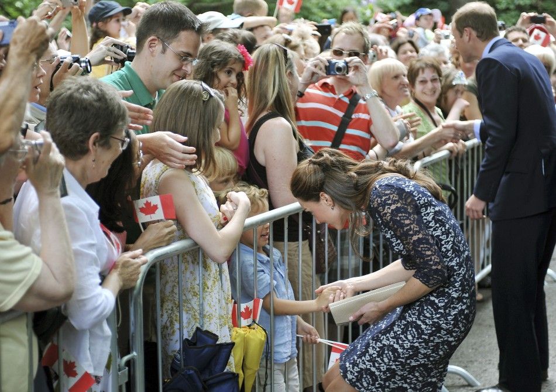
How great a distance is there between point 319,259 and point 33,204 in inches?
90.4

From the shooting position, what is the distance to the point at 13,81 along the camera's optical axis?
221 cm

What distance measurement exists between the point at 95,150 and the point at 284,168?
1762 mm

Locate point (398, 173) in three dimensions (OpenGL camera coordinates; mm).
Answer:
(537, 101, -3430)

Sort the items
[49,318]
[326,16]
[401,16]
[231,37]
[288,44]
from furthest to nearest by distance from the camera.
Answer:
[326,16] → [401,16] → [288,44] → [231,37] → [49,318]

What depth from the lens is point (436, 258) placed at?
3240mm

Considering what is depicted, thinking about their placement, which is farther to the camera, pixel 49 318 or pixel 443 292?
pixel 443 292

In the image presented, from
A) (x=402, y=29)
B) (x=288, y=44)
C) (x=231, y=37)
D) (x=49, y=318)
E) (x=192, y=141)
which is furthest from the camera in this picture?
(x=402, y=29)

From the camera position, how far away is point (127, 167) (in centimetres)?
299

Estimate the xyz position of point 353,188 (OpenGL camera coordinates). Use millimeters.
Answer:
(337, 35, -3418)

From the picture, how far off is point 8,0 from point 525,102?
1130 centimetres

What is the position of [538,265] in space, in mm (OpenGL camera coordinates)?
(1564, -417, -4621)

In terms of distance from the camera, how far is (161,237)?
9.99 feet

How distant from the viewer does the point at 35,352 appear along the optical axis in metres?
2.41

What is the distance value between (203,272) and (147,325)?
1.33 feet

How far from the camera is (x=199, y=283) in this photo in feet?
10.8

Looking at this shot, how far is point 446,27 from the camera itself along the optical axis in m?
13.4

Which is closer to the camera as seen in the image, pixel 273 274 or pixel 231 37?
pixel 273 274

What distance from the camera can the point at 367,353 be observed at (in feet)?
11.1

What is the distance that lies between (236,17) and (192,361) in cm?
403

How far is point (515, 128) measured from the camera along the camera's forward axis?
177 inches

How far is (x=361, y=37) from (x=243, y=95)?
4.56 feet

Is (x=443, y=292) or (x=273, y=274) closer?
(x=443, y=292)
